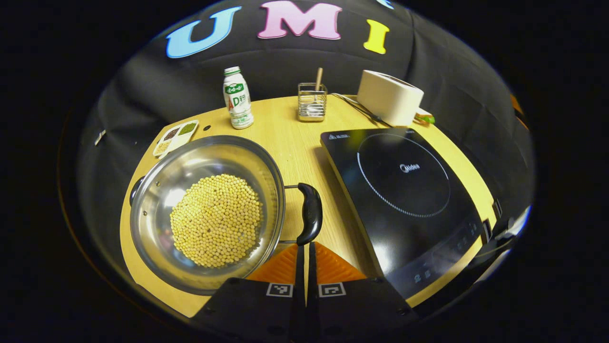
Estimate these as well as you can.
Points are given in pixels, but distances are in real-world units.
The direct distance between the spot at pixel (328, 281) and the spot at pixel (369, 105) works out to 53.4 cm.
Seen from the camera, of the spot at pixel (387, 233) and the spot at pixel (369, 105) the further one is the spot at pixel (369, 105).
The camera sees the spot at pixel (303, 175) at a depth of 27.7 cm.
